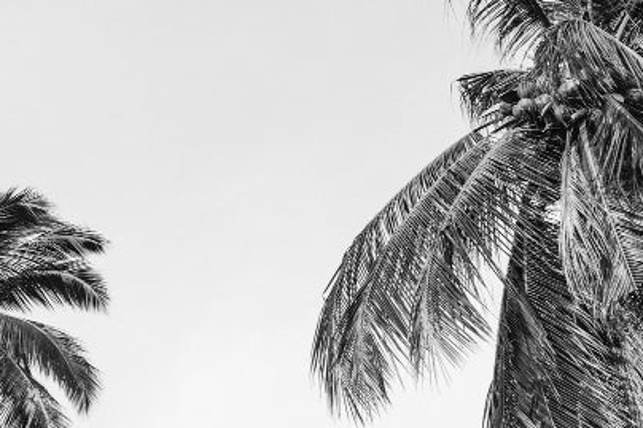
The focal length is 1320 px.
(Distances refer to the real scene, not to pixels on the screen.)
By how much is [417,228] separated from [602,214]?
1.79 metres

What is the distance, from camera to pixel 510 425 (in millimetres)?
12375

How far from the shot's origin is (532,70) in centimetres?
1271

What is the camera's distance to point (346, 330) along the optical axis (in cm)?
1262

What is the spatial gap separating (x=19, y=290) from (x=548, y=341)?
1574 cm

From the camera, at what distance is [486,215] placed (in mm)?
12479

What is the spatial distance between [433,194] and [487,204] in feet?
1.68

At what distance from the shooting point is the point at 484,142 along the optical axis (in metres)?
13.0

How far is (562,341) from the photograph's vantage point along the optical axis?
12.4 metres

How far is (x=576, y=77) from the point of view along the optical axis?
1229cm

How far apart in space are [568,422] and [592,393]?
35cm

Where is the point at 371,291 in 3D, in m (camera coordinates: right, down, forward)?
(0.47, 0.73, 12.48)

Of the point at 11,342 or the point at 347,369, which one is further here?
the point at 11,342

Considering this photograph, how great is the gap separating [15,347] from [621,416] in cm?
1561

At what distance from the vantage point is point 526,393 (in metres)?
12.3

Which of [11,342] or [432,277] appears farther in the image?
[11,342]

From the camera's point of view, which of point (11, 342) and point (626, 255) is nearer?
point (626, 255)

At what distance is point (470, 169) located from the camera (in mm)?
12767

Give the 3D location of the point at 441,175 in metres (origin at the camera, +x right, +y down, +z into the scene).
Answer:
(1.14, -0.37, 12.61)

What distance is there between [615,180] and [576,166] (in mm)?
362

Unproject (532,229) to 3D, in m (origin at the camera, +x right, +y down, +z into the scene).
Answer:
(2.02, 0.15, 12.76)
